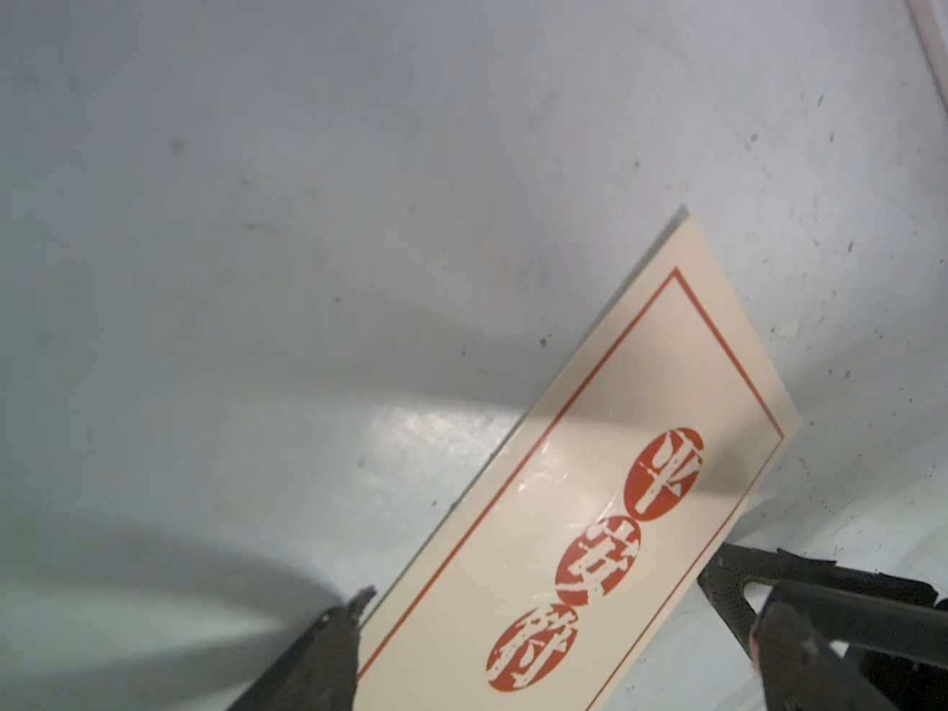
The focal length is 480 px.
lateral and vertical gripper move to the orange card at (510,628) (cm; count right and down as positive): (-1, +3)
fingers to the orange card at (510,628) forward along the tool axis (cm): 2
